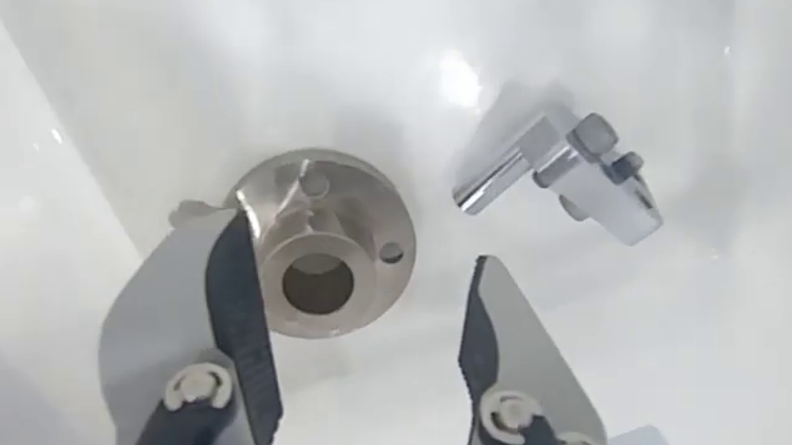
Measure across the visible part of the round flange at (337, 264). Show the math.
True size ≈ 4.9 cm
Edges: (299, 150), (358, 327)
Apparent size = √((358 - 299)² + (327 - 150)²) = 187 px
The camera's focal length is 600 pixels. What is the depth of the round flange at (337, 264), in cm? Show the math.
Depth = focal length · true size / apparent size = 600 · 4.9 / 187 = 15.7 cm
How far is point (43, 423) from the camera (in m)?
0.20
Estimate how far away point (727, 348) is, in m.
0.20
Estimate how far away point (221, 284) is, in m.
0.11
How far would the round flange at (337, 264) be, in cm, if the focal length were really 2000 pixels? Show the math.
Depth = focal length · true size / apparent size = 2000 · 4.9 / 187 = 52.4 cm
